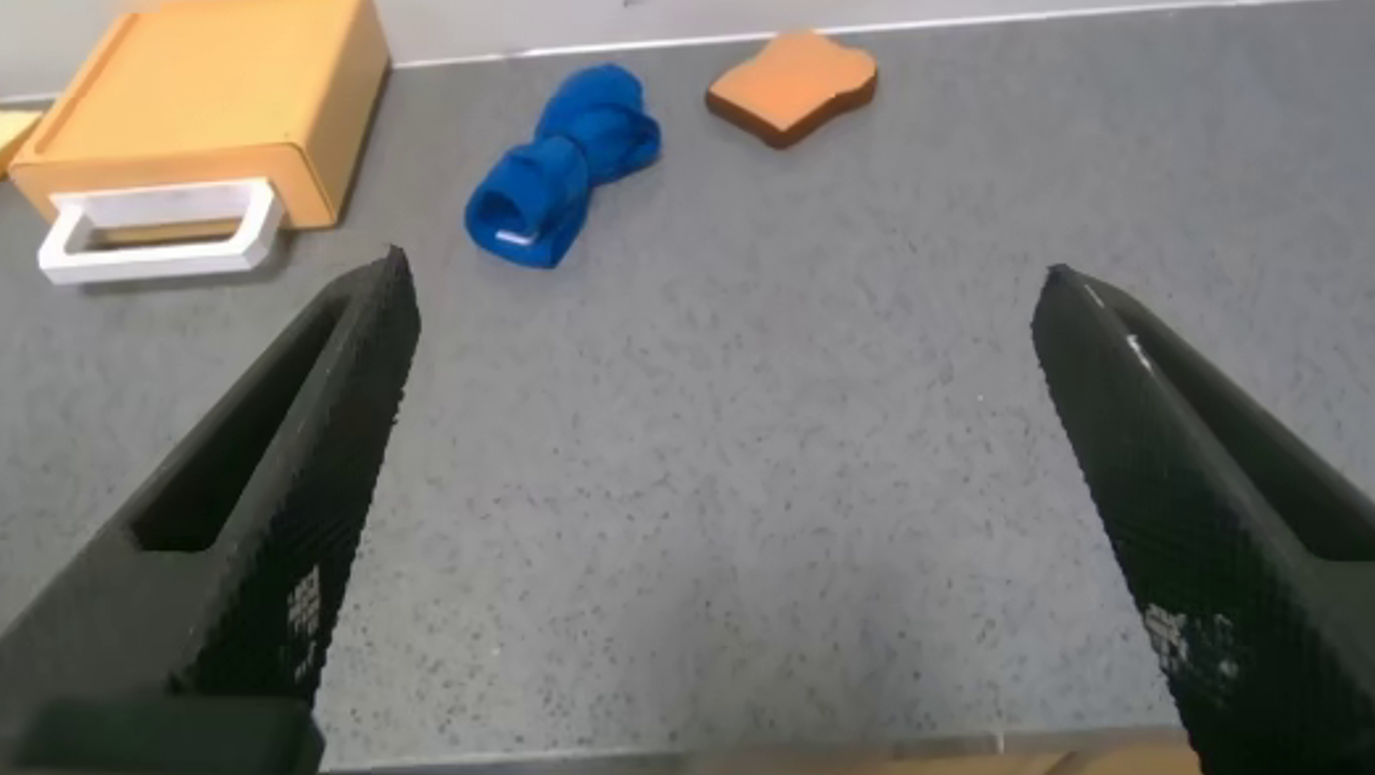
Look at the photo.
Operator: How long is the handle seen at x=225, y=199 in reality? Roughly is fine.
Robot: 15cm
